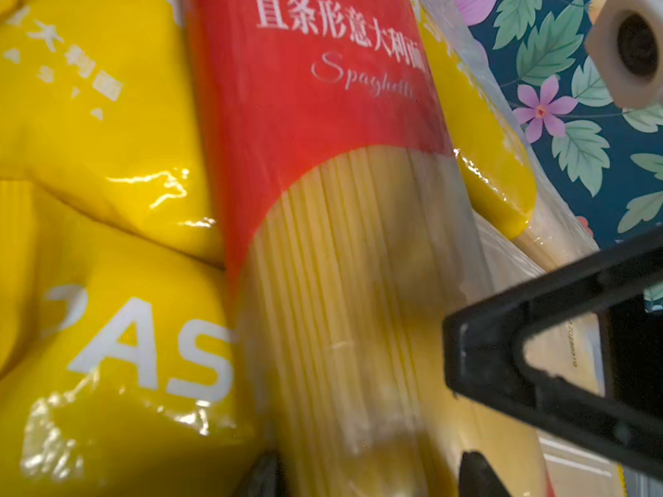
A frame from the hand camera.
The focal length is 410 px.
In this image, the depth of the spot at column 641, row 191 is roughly 15.0 in.
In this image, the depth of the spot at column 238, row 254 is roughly 3.8 in.
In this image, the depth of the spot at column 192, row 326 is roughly 3.7 in.
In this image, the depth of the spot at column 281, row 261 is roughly 3.7 in.
